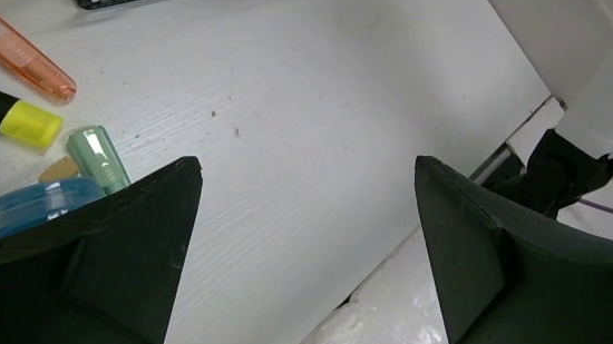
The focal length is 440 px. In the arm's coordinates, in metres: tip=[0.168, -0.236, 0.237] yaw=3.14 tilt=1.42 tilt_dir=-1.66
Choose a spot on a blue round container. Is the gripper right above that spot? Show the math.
Blue round container: at (25, 208)
Spot straight below the gripper: (159, 270)
Gap right in the image ~ -0.091 m
Gap up in the image ~ 0.017 m
Image right, in the arm's axes = (cos(yaw), sin(yaw)) = (cos(3.14), sin(3.14)) = (-1.000, 0.002)
Image up, in the arm's axes = (-sin(yaw), cos(yaw)) = (-0.002, -1.000)
Move = gap right * image right + gap up * image up = -0.091 * (-1.000, 0.002) + 0.017 * (-0.002, -1.000) = (0.091, -0.017) m
Target = tip + move = (0.168, -0.236) + (0.091, -0.017) = (0.259, -0.253) m
Distance to move = sqrt(0.091**2 + (-0.017)**2) = 0.093 m
Lined up (within 0.02 m)? 0.093 >= 0.02, so no
